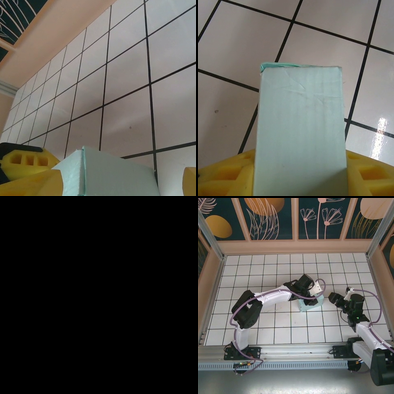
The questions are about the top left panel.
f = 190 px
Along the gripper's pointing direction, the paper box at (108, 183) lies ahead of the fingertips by 4 centimetres.
